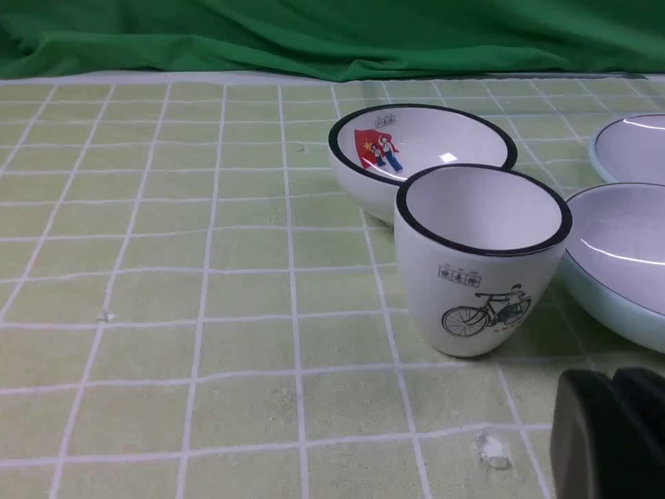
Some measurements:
| the surface at [233, 230] camera distance | 0.384 m |
| line length the surface at [262, 117] to the surface at [636, 129] | 0.297 m |
| the surface at [262, 117] or the surface at [606, 356] in front | The surface at [606, 356] |
| distance from camera to the surface at [520, 356] | 0.303 m |
| farther of the surface at [551, 172] and the surface at [351, 232] | The surface at [551, 172] |
